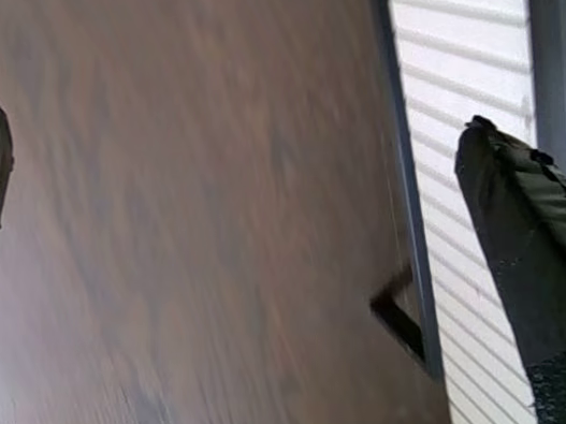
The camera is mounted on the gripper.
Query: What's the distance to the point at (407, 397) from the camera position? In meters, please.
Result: It's 0.691 m away.
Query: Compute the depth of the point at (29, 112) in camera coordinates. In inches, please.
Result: 17.9 in, roughly.
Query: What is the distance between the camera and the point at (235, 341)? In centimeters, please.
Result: That's 59.6 cm.
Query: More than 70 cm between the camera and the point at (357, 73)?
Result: no
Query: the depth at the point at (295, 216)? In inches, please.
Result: 22.4 in from the camera.
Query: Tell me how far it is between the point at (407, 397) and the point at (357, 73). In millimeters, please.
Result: Just about 326 mm.
